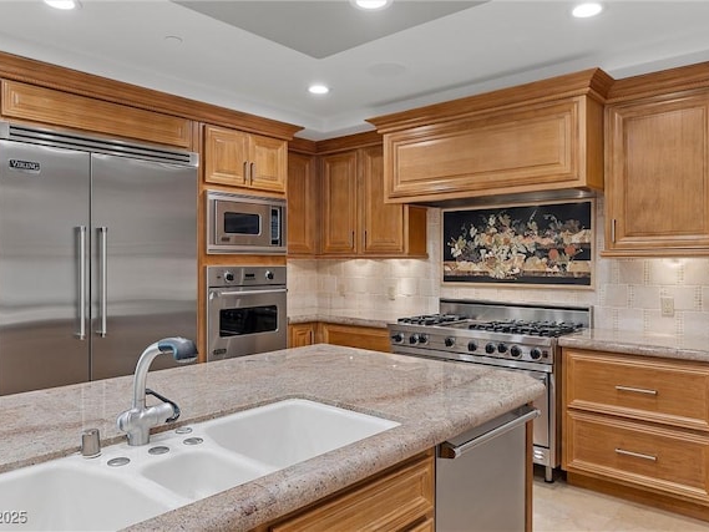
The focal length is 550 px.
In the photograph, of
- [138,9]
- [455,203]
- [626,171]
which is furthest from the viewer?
[455,203]

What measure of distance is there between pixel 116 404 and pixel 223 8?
156cm

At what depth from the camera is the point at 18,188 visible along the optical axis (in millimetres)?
3000

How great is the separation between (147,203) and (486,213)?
2.46 meters

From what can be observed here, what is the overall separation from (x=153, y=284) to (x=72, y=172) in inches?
32.3

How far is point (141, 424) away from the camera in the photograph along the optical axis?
1.38m

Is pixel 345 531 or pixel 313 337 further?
pixel 313 337

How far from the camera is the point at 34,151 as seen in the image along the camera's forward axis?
10.0 ft

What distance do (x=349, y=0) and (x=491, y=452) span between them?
1.88m

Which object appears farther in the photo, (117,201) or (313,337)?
(313,337)

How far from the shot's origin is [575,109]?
130 inches

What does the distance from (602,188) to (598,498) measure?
1.85 meters

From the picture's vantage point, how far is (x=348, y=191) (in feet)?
16.2

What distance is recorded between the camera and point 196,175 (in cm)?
382

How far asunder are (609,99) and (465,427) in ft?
8.85

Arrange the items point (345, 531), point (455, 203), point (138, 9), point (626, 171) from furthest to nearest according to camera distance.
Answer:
1. point (455, 203)
2. point (626, 171)
3. point (138, 9)
4. point (345, 531)

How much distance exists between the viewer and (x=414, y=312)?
480 centimetres

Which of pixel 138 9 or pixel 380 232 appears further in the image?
pixel 380 232

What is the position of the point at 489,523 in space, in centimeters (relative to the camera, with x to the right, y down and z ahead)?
(43, 82, 177)

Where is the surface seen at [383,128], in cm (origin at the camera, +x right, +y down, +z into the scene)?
(22, -105, 424)

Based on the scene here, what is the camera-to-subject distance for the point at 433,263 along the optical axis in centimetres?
468

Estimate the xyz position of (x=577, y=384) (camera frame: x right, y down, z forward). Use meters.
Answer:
(1.32, 0.70, 3.28)

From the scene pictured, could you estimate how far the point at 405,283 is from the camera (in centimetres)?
488
